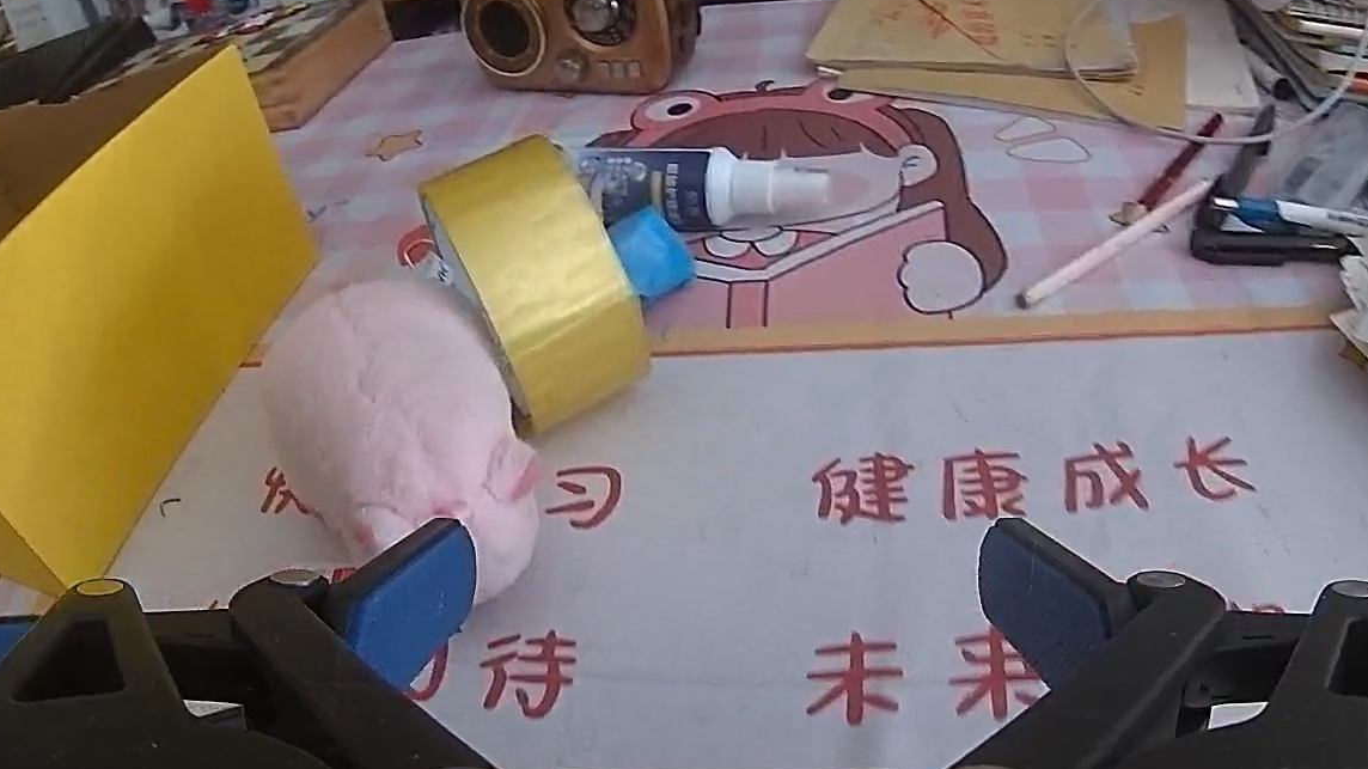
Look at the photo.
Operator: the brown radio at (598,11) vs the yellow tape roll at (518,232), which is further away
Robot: the brown radio
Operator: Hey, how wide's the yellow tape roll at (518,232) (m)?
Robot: ~0.042 m
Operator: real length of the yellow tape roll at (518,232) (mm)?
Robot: ~85 mm
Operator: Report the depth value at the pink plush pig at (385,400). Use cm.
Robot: ~21.9 cm
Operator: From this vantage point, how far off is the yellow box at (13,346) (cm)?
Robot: ~22.9 cm
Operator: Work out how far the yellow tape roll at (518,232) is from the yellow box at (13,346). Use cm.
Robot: ~18.3 cm
